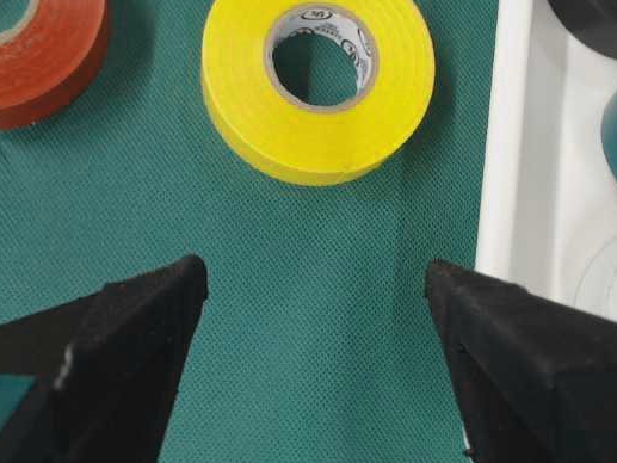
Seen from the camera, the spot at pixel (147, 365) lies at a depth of 127mm.
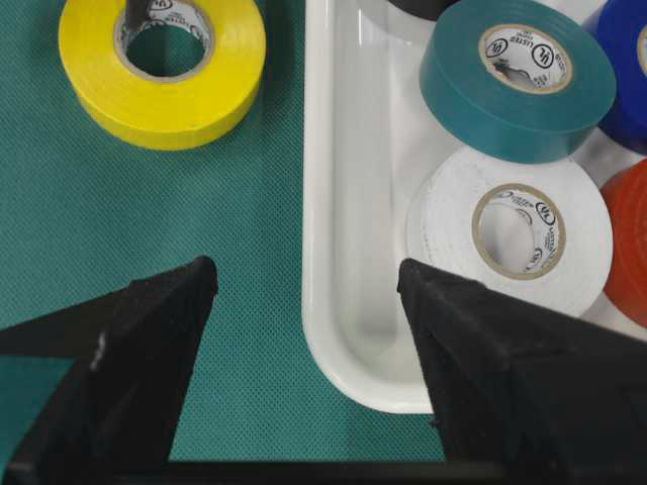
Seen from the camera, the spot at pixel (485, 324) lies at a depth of 104mm.
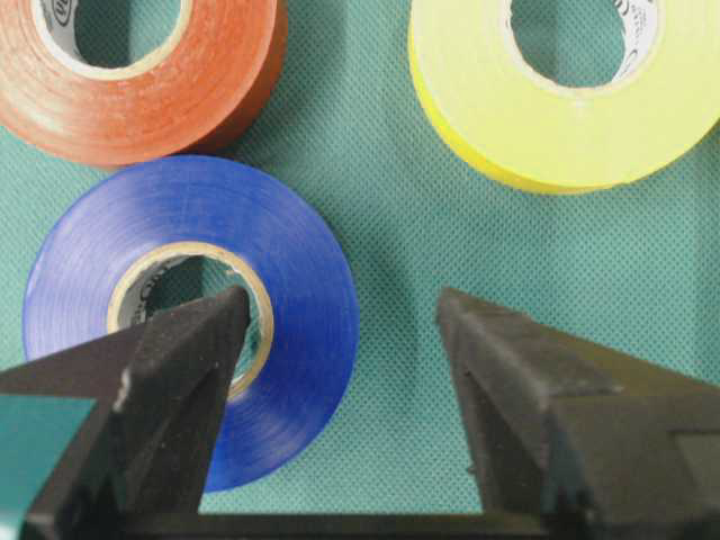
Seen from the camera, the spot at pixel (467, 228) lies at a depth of 178mm.
